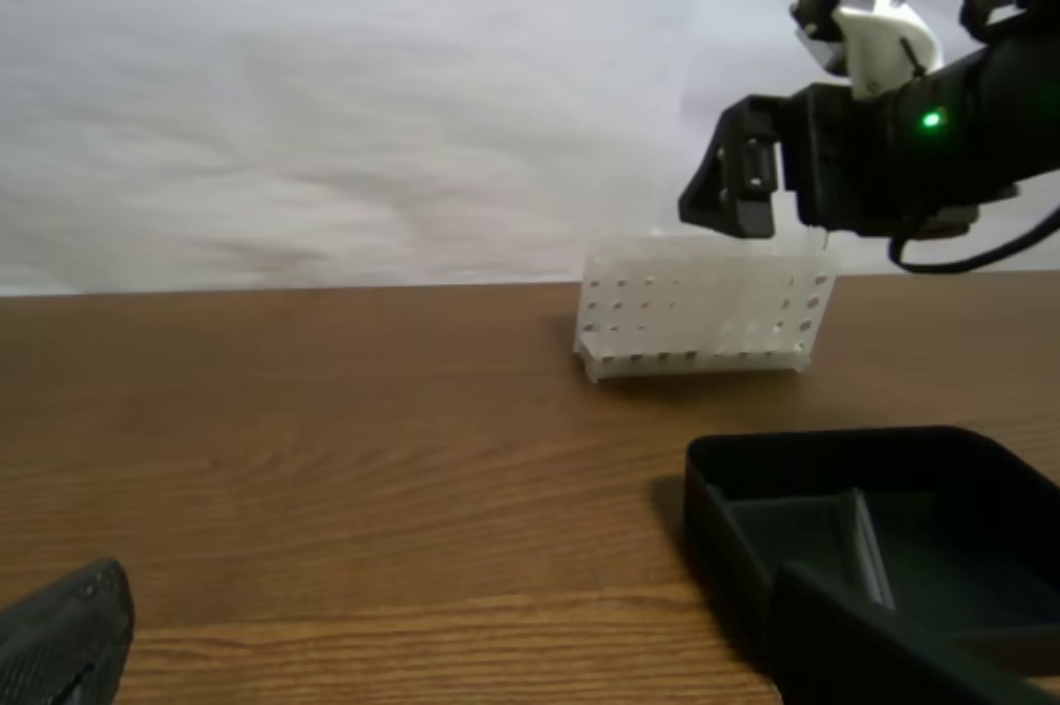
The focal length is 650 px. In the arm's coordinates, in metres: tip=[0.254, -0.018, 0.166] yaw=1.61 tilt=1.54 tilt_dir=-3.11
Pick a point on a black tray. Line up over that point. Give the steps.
Black tray: at (908, 509)
Going straight down, the gripper lands: below the image
Offset right in the image ~ 0.257 m
Offset up in the image ~ 0.232 m
Image right, in the arm's axes = (cos(yaw), sin(yaw)) = (cos(1.61), sin(1.61)) = (-0.039, 0.999)
Image up, in the arm's axes = (-sin(yaw), cos(yaw)) = (-0.999, -0.039)
Move = offset right * image right + offset up * image up = 0.257 * (-0.039, 0.999) + 0.232 * (-0.999, -0.039) = (-0.242, 0.248) m
Goal = tip + move = (0.254, -0.018) + (-0.242, 0.248) = (0.012, 0.230) m
Length of the move = sqrt((-0.242)**2 + 0.248**2) = 0.347 m
Lined up before moving (within 0.02 m)? 0.347 >= 0.02, so no
